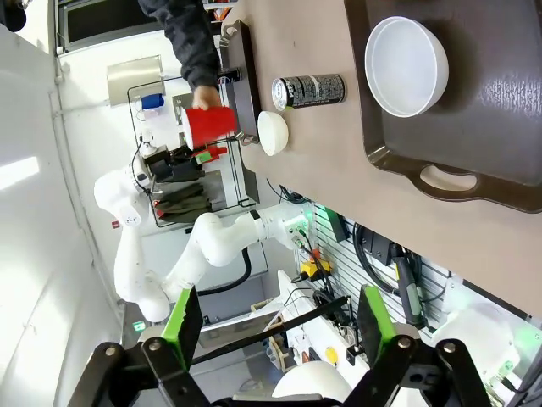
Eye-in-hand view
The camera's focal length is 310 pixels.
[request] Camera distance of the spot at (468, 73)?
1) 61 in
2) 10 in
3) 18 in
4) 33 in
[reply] 2
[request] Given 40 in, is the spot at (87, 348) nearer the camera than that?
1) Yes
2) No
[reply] 2
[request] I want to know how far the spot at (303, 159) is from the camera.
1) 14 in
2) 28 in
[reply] 2
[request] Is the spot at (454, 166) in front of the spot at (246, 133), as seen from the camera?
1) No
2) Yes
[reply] 2
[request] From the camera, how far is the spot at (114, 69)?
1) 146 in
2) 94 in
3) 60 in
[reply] 1
